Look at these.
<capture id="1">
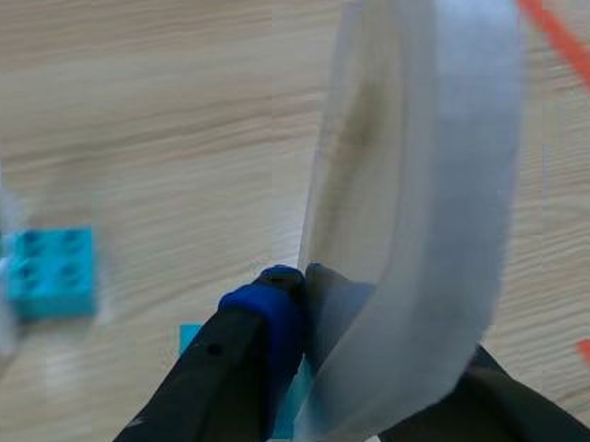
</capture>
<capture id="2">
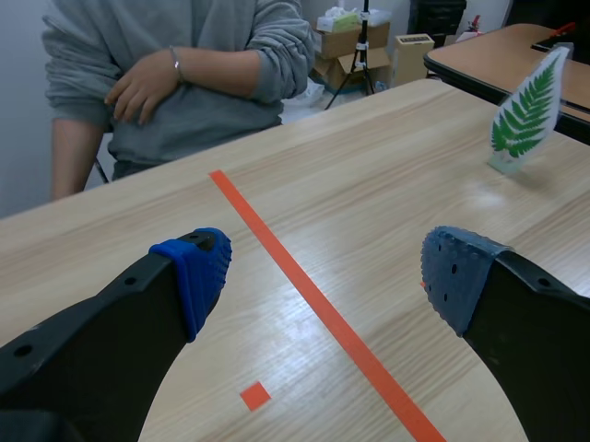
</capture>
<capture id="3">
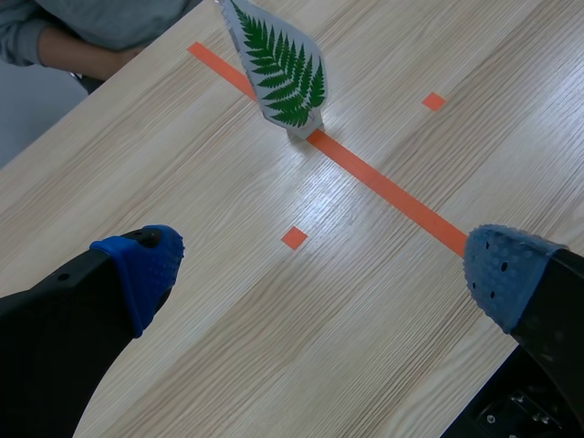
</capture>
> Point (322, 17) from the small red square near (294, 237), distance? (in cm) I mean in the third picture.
31.6 centimeters
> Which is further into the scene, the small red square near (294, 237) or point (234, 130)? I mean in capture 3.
It would be point (234, 130).
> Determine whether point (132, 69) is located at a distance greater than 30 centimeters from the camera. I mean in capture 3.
yes
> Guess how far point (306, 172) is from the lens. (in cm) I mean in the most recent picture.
Roughly 39.6 centimeters from the viewpoint.
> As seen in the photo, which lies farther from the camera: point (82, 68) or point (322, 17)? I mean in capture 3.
Point (82, 68) sits farther back.
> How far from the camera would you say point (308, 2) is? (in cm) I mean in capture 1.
Looks like 37.4 centimeters.
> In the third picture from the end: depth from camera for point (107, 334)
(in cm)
It's about 22.8 centimeters away.
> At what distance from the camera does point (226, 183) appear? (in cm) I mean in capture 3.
About 41.3 centimeters.
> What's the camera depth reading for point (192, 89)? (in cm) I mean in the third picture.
48.3 centimeters, roughly.
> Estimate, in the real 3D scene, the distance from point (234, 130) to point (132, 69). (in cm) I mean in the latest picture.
21.6 centimeters
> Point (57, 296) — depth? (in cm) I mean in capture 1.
The camera is 22.2 centimeters from point (57, 296).
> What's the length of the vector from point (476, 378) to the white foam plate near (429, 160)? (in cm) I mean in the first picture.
Around 4.6 centimeters, point to point.
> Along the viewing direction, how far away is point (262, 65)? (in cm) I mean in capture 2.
Roughly 71.3 centimeters from the viewpoint.
